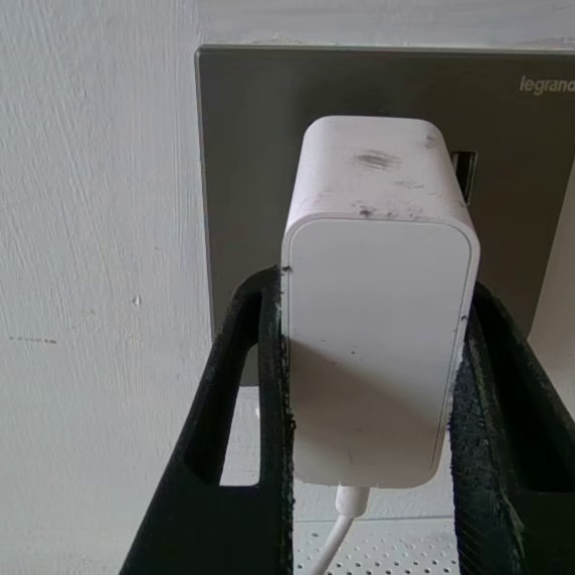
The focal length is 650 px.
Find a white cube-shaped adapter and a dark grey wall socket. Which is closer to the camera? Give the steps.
White cube-shaped adapter: pixel (379, 261), depth ≈ 10.1 cm
Dark grey wall socket: pixel (500, 98), depth ≈ 14.7 cm
Compare the depths: 10.1 < 14.7
Closer: white cube-shaped adapter
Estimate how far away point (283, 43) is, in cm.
14.5
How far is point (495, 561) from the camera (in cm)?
7.8
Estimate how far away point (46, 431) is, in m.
0.21
